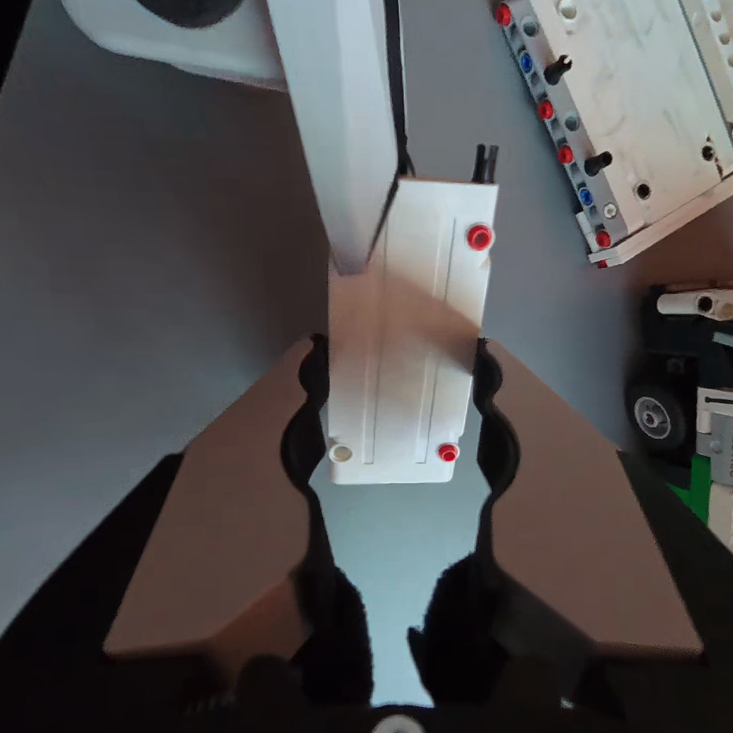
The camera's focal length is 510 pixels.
The point at x=5, y=330 has a depth from the camera of 151 mm.
The point at x=266, y=400 has a depth from the camera of 108 mm.
The point at x=620, y=573 has a depth from the camera of 66 mm.
The point at x=718, y=162 has a depth from the camera of 186 mm.
The point at x=487, y=262 has a depth from the camera of 128 mm.
The point at x=297, y=549 has a depth from the camera of 74 mm.
The z-distance from the camera to the point at x=197, y=498 is 85 mm.
A string stretched from the point at x=718, y=162 to the point at x=266, y=400 would measure 191 mm.
